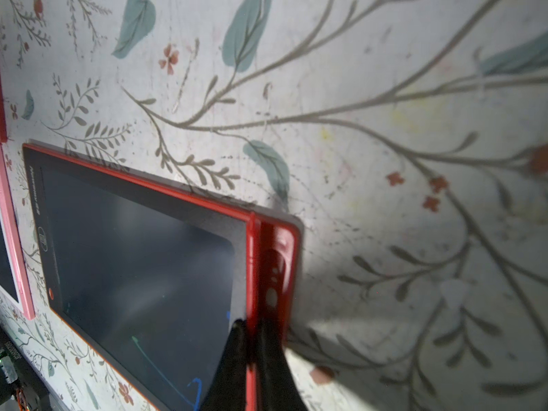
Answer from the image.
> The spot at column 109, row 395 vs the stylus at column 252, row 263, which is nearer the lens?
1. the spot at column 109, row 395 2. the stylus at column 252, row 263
2. the stylus at column 252, row 263
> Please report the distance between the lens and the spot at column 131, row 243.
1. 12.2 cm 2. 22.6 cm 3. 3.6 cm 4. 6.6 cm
1. 12.2 cm
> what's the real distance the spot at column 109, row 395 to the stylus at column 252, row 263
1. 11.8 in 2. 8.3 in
2. 8.3 in
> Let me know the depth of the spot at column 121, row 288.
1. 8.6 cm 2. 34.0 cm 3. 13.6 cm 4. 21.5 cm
3. 13.6 cm
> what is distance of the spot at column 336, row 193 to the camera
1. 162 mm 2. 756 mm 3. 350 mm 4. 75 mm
4. 75 mm
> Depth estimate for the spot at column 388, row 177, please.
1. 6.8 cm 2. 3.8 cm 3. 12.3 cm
1. 6.8 cm
